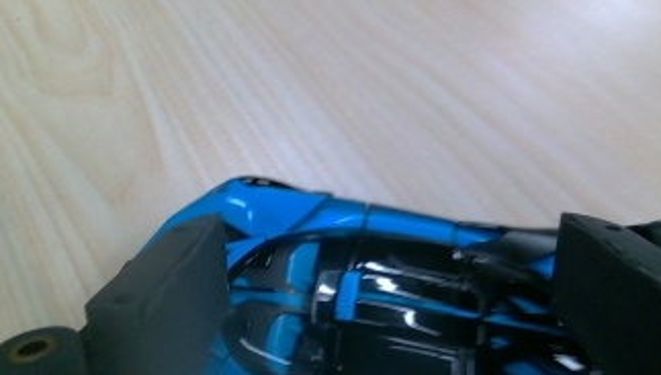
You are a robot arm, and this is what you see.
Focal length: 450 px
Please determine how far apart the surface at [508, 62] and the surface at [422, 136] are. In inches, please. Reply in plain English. In the real scene, the surface at [508, 62] and the surface at [422, 136] are separated by 2.3in, point to point.
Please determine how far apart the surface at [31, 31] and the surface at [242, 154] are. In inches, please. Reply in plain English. In the real scene, the surface at [31, 31] and the surface at [242, 154] are separated by 4.7in, point to point.
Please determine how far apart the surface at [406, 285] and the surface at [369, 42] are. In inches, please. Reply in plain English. In the real scene, the surface at [406, 285] and the surface at [369, 42] are separated by 5.1in, point to point.
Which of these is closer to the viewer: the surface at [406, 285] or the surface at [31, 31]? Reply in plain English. Of the surface at [406, 285] and the surface at [31, 31], the lower depth value goes to the surface at [406, 285].
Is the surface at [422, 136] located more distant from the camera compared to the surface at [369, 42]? no
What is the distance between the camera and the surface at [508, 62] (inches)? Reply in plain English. Seen from the camera, the surface at [508, 62] lies at a depth of 7.5in.
